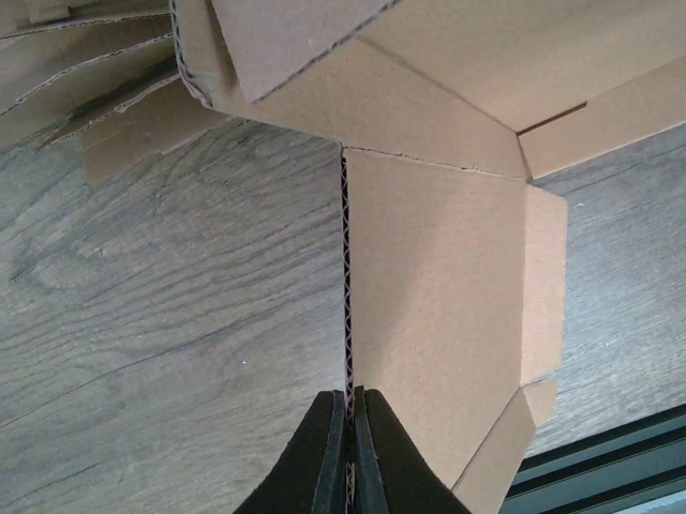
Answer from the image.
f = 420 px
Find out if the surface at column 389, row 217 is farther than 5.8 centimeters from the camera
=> Yes.
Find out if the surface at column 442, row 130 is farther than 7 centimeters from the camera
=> Yes.
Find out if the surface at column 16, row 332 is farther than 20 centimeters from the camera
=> Yes.
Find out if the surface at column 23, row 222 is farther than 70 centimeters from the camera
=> No.
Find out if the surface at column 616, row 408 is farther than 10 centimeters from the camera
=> Yes.
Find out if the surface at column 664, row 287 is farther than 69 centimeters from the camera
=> No.
